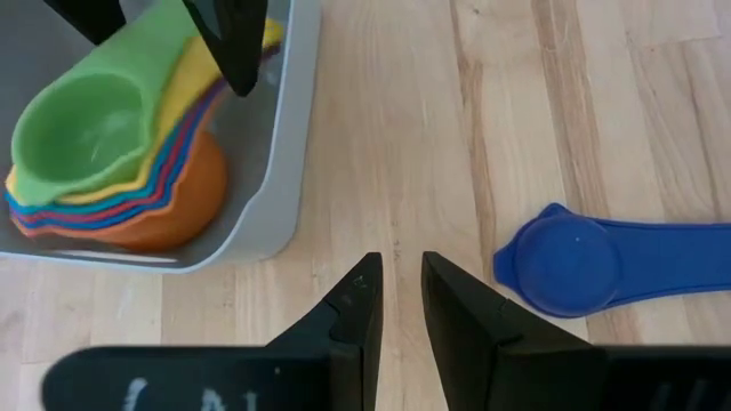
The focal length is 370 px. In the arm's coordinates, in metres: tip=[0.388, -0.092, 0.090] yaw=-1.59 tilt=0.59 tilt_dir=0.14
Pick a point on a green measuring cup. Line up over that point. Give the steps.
Green measuring cup: at (85, 127)
Spot straight below the gripper: (407, 284)
Offset right in the image ≈ -0.146 m
Offset up in the image ≈ 0.070 m
Image right, in the arm's axes = (cos(yaw), sin(yaw)) = (cos(-1.59), sin(-1.59)) = (-0.019, -1.000)
Image up, in the arm's axes = (-sin(yaw), cos(yaw)) = (1.000, -0.019)
Move = offset right × image right + offset up × image up = -0.146 × (-0.019, -1.000) + 0.070 × (1.000, -0.019) = (0.073, 0.145) m
New position = tip + move = (0.388, -0.092) + (0.073, 0.145) = (0.461, 0.053) m
Distance to move = √(0.073² + 0.145²) = 0.162 m
Already lined up (within 0.02 m)? 0.162 ≥ 0.02, so no
